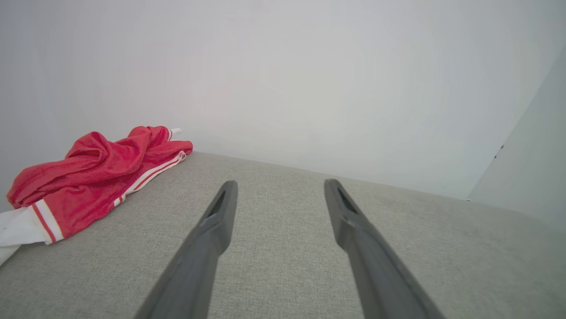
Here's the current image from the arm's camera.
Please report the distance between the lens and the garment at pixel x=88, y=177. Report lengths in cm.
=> 27.5
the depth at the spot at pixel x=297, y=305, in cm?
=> 21.5
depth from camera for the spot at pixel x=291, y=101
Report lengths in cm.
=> 57.3
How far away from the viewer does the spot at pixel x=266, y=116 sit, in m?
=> 0.585
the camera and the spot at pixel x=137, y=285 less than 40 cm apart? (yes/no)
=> Yes.
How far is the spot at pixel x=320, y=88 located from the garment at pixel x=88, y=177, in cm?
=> 49.6
